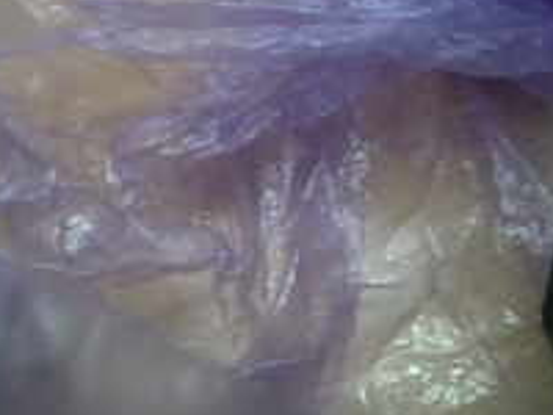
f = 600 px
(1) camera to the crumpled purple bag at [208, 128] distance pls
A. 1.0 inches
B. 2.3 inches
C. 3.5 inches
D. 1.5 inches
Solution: C
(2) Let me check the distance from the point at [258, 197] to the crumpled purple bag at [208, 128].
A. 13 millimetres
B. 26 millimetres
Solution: A
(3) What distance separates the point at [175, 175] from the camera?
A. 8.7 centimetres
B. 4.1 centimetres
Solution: A
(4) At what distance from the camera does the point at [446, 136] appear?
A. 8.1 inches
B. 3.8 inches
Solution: B
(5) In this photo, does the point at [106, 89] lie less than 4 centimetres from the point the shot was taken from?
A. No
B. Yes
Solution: A
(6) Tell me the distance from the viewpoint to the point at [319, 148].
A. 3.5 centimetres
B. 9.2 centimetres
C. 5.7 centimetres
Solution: B
